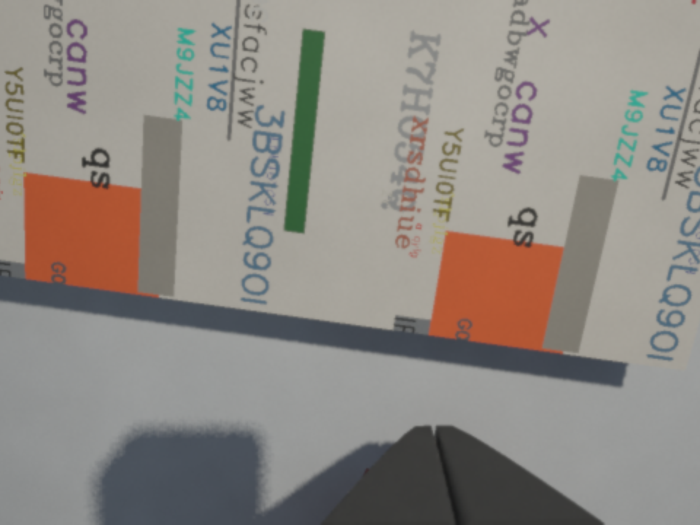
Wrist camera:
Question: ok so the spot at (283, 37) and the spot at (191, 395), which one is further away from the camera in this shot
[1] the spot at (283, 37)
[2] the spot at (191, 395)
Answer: 2

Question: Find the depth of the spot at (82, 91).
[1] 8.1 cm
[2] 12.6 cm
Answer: 2

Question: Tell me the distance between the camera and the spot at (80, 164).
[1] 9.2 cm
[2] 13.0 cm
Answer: 2

